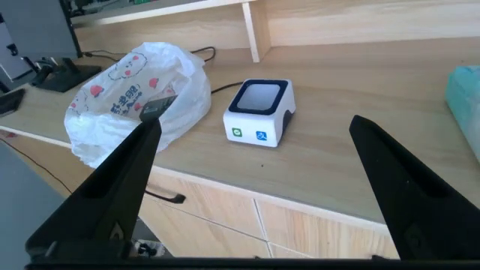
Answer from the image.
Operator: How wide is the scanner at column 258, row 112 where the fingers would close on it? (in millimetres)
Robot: The scanner at column 258, row 112: about 109 millimetres.
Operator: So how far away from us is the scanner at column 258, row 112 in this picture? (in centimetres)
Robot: 37.8 centimetres or so.
